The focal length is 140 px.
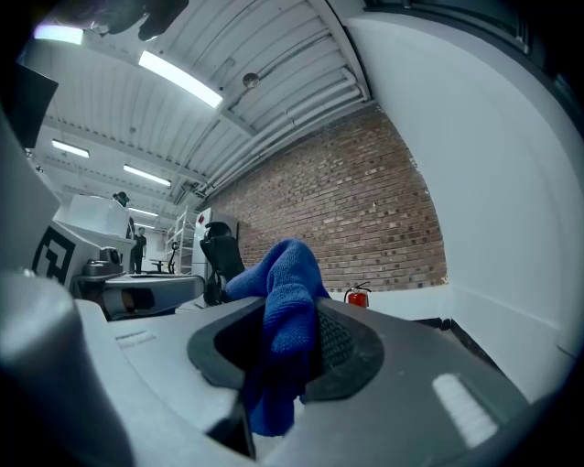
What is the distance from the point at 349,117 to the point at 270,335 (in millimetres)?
2090

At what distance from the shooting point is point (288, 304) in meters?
0.08

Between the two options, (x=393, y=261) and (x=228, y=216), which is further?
(x=228, y=216)

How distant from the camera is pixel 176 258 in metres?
2.66

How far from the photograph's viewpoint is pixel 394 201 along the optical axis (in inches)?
39.76

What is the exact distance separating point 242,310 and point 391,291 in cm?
125.7

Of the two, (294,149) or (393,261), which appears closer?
(393,261)

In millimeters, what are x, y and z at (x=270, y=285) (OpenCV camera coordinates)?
(-16, 39, 101)

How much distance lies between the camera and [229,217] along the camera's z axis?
2.17m

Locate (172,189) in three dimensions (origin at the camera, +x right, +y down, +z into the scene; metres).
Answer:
(-3.492, -1.284, 3.175)

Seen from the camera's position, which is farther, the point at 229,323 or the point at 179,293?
the point at 179,293

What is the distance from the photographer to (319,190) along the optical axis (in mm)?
1467

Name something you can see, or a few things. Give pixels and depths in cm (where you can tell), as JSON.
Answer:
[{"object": "cloth", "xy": [286, 300], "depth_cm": 8.4}, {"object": "fire extinguisher", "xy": [358, 294]}]

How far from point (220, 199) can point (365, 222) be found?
3079 millimetres

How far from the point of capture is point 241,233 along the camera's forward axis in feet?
7.31

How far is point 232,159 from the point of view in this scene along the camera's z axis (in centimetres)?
213.1

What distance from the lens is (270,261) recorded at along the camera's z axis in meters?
0.11

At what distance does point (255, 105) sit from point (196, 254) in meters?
2.36
